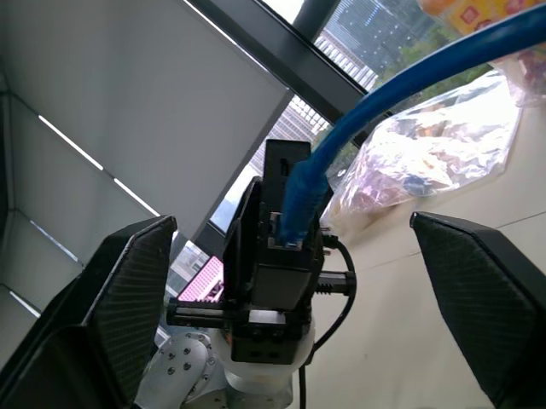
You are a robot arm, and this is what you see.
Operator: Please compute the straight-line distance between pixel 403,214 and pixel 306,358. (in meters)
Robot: 0.340
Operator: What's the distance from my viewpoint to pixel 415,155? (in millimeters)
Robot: 504
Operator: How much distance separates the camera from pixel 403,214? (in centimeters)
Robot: 48.5
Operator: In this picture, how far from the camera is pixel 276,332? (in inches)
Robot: 6.7
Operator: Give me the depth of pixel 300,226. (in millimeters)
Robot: 99
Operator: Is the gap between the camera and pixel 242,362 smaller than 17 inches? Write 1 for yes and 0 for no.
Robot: 1
